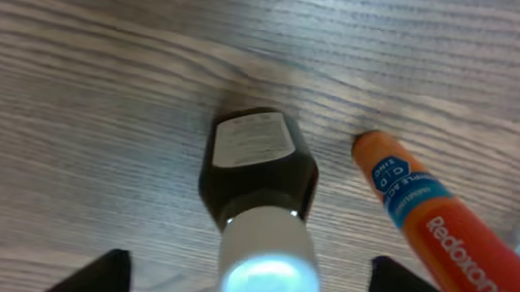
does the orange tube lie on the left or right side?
right

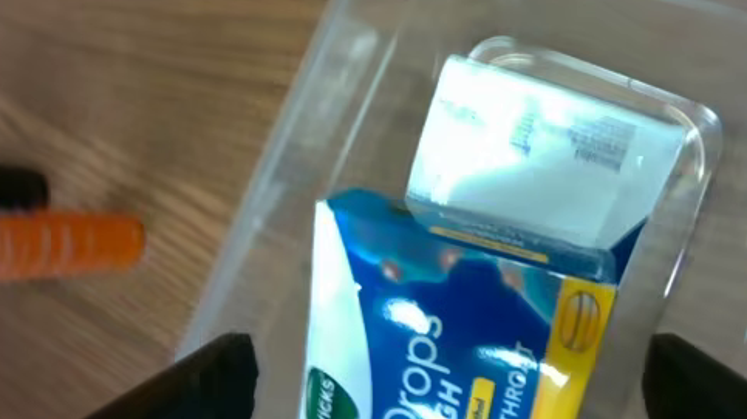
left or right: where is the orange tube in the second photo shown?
left

